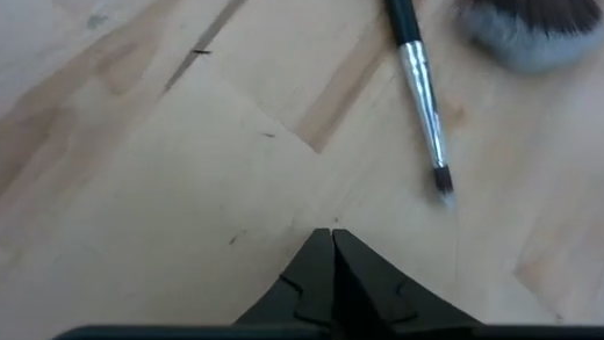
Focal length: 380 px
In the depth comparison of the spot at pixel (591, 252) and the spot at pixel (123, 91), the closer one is the spot at pixel (123, 91).
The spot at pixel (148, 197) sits 8.8 centimeters from the camera.
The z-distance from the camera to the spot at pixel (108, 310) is 8.3 centimeters.
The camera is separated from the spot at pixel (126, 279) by 8.5 centimeters.
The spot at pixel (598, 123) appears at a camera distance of 15.3 centimeters.
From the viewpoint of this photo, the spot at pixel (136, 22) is 8.9 centimeters away.
